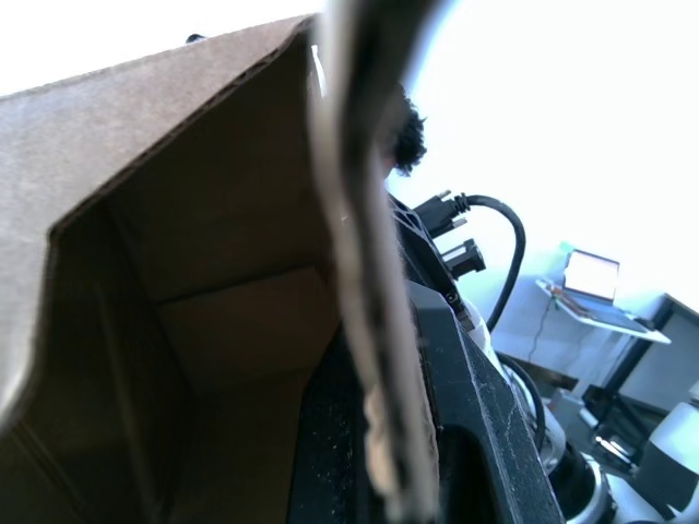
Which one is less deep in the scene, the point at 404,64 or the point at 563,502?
the point at 404,64
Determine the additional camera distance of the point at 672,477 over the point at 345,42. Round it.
23 centimeters
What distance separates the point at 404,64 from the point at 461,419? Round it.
6 centimeters
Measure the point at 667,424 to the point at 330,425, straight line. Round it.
37 centimeters
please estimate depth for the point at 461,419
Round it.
6 centimeters
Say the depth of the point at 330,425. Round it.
6 centimeters
